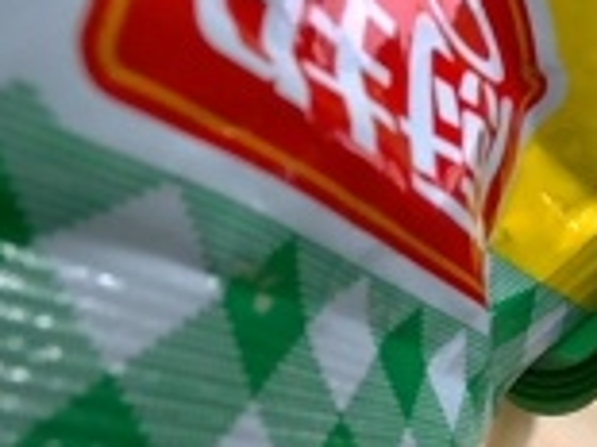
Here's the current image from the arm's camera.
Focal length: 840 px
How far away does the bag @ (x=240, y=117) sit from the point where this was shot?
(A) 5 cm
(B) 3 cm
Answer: A
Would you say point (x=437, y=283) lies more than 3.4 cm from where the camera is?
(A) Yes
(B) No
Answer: A
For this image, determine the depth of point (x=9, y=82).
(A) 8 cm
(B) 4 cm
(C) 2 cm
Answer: B
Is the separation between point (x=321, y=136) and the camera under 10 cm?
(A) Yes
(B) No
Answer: A
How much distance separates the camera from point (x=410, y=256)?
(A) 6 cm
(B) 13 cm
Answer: A
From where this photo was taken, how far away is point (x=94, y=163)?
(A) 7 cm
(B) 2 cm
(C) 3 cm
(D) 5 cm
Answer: D
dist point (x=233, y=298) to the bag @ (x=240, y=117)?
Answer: 1 cm
